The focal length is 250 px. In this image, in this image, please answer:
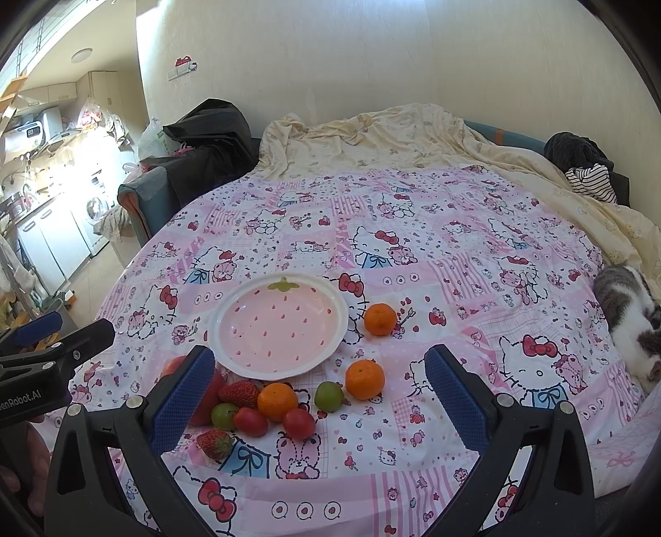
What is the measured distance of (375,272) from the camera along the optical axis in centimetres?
40.9

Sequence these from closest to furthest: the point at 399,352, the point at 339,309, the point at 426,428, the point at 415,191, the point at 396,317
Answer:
1. the point at 426,428
2. the point at 399,352
3. the point at 396,317
4. the point at 339,309
5. the point at 415,191

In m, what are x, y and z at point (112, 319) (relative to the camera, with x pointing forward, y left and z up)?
(0.356, 0.389, -0.084)

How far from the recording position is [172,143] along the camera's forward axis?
100.7 cm

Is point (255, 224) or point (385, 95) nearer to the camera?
point (255, 224)

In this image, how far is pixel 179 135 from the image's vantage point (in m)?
1.01

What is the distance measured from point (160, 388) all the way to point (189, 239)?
53.6 centimetres

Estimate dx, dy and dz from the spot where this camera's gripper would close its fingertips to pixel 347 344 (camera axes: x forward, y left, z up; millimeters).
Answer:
(188, -34, -53)

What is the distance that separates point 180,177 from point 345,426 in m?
0.82

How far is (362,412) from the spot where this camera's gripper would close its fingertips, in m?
0.16

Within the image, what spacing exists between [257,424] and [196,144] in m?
1.28

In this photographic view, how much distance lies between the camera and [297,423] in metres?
0.21

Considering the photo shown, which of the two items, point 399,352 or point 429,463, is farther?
point 399,352

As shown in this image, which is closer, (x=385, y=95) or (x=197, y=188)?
(x=197, y=188)

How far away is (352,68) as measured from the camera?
1.20 meters

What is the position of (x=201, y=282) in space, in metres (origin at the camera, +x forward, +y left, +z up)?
(0.434, 0.218, -0.014)

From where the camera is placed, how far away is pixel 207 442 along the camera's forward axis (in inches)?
7.32

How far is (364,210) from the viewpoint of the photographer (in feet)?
1.94

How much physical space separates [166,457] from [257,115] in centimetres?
169.4

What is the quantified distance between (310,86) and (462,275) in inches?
59.50

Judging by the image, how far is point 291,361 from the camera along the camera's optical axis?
12.40 inches

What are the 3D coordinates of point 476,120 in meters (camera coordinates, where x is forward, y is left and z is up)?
(1.063, -0.903, 0.888)

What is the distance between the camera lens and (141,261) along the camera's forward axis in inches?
18.13

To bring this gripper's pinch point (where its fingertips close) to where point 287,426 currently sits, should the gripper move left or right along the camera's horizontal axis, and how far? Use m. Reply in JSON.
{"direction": "left", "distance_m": 0.033}

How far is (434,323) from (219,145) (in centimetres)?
121.4

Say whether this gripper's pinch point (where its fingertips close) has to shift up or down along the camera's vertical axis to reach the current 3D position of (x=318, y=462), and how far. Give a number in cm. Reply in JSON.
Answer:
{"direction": "down", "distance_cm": 13.6}

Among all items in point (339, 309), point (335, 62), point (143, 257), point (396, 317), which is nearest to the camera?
point (396, 317)
